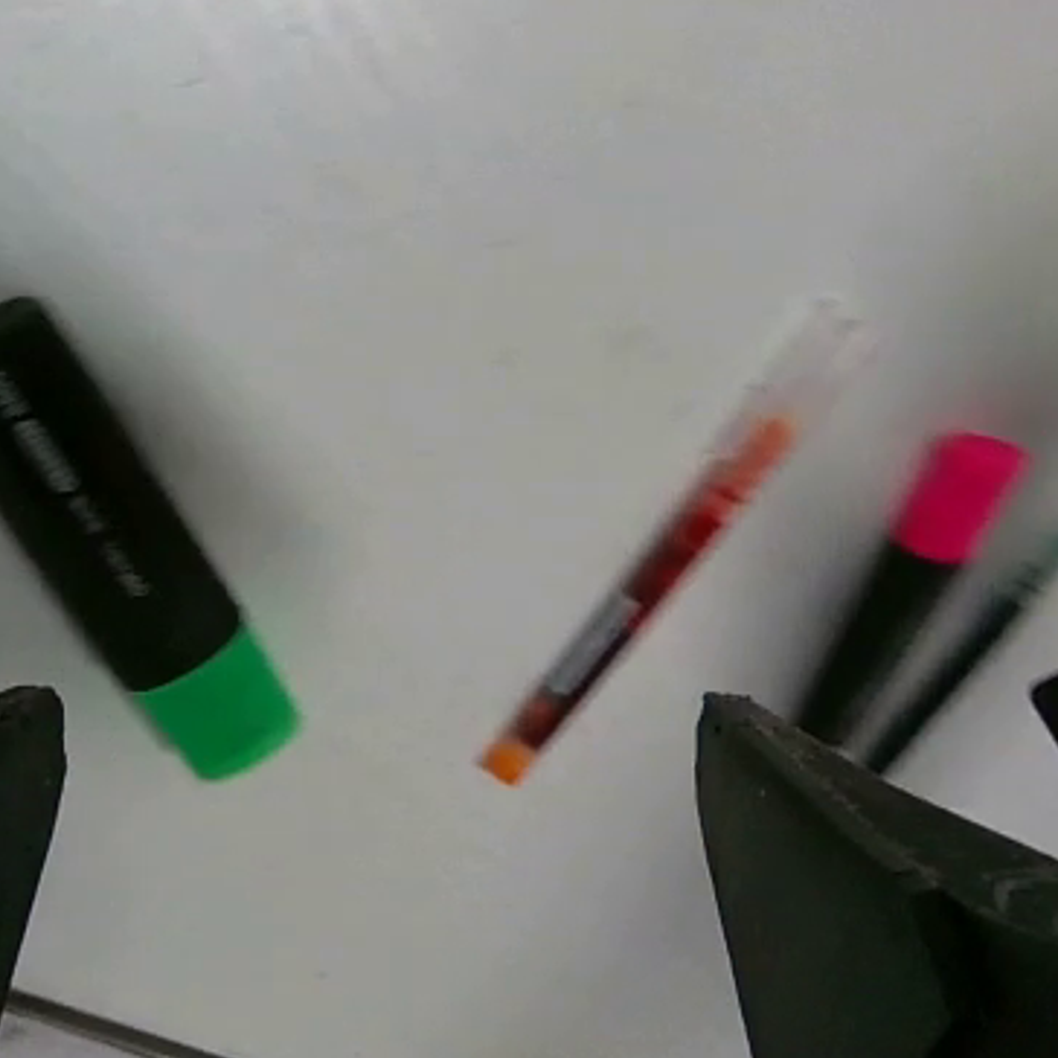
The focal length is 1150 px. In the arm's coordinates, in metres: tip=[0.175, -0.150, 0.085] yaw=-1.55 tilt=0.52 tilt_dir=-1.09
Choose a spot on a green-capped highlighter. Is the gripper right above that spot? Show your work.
Green-capped highlighter: pixel (103, 544)
Going straight down, the gripper lands at: (186, 438)
Offset right in the picture ≈ -0.020 m
Offset up in the picture ≈ -0.008 m
Picture right, in the arm's axes = (cos(yaw), sin(yaw)) = (cos(-1.55), sin(-1.55)) = (0.021, -1.000)
Picture up, in the arm's axes = (-sin(yaw), cos(yaw)) = (1.000, 0.021)
Move = offset right × picture right + offset up × picture up = -0.020 × (0.021, -1.000) + (-0.008) × (1.000, 0.021) = (-0.008, 0.020) m
Target = tip + move = (0.175, -0.150) + (-0.008, 0.020) = (0.167, -0.130) m
Length of the move = √((-0.008)² + 0.020²) = 0.022 m
Lined up (within 0.02 m)? 0.022 ≥ 0.02, so no
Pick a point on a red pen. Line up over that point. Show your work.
Red pen: pixel (669, 544)
Going straight down, the gripper lands at: (186, 438)
Offset right in the picture ≈ 0.112 m
Offset up in the picture ≈ -0.057 m
Picture right, in the arm's axes = (cos(yaw), sin(yaw)) = (cos(-1.55), sin(-1.55)) = (0.021, -1.000)
Picture up, in the arm's axes = (-sin(yaw), cos(yaw)) = (1.000, 0.021)
Move = offset right × picture right + offset up × picture up = 0.112 × (0.021, -1.000) + (-0.057) × (1.000, 0.021) = (-0.055, -0.113) m
Target = tip + move = (0.175, -0.150) + (-0.055, -0.113) = (0.120, -0.263) m
Length of the move = √((-0.055)² + (-0.113)²) = 0.126 m
Already lined up (within 0.02 m)? 0.126 ≥ 0.02, so no
